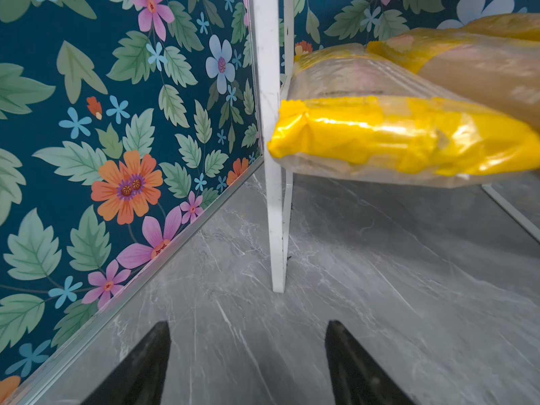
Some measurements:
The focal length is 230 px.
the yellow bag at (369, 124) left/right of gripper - Right.
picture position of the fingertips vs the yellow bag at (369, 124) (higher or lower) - Lower.
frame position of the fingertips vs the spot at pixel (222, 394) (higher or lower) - Higher.
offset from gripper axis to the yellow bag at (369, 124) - 42 millimetres to the right and 76 millimetres up.
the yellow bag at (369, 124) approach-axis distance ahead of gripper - 19 millimetres.
